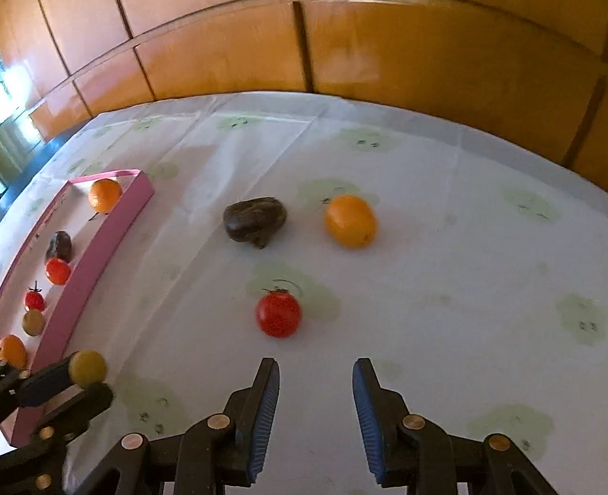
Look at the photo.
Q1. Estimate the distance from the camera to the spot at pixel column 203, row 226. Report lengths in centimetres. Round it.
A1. 24

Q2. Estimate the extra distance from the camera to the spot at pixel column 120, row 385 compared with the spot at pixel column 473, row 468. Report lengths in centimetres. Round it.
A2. 11

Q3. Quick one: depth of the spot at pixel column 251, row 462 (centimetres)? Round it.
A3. 6

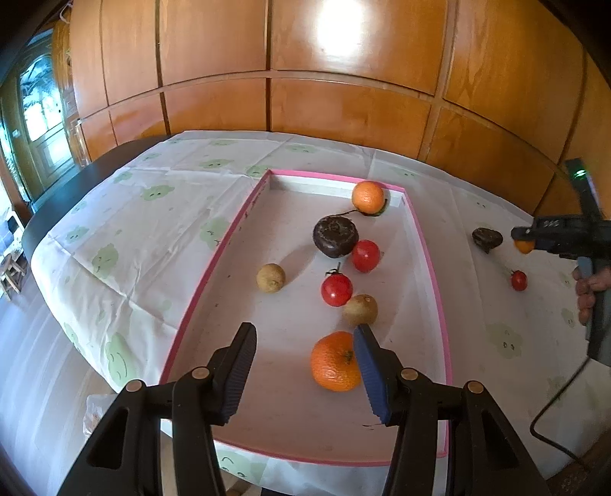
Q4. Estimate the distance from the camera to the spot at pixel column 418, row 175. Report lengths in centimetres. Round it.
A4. 39

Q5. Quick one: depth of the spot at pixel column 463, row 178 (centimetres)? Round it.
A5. 44

